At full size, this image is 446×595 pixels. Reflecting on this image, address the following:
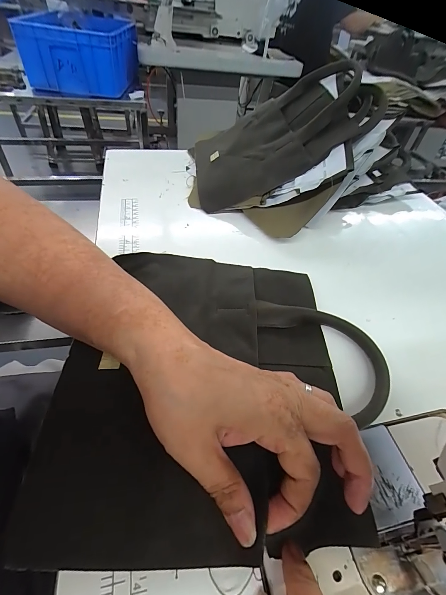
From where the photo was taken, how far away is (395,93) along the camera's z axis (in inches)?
55.96

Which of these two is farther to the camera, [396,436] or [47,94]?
[47,94]

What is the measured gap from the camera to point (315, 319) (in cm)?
27.6

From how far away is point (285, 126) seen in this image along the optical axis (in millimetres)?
440

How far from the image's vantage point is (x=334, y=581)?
0.528 ft

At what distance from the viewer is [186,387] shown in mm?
160

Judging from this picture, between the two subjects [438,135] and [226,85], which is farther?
[438,135]

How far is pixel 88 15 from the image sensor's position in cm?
149.1

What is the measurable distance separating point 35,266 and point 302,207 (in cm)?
30.4

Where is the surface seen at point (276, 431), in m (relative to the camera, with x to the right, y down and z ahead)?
(0.028, 0.072, 0.154)

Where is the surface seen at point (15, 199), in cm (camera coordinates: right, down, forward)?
(-16.6, -7.9, 23.3)

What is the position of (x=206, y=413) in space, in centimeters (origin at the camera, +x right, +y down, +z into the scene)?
(-0.9, 6.3, 15.7)

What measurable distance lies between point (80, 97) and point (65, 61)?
0.398 ft

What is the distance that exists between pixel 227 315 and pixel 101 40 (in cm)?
128.4

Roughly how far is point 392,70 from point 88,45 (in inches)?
59.40

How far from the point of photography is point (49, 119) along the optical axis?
7.147 ft

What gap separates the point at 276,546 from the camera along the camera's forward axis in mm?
165

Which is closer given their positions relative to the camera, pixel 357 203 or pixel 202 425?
pixel 202 425

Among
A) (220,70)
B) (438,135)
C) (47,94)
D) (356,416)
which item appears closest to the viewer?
(356,416)

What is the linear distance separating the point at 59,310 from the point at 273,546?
0.641 feet

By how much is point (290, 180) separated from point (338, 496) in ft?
1.110

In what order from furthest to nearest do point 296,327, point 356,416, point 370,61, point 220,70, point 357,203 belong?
point 370,61 → point 220,70 → point 357,203 → point 296,327 → point 356,416

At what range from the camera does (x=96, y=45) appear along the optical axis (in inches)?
42.27
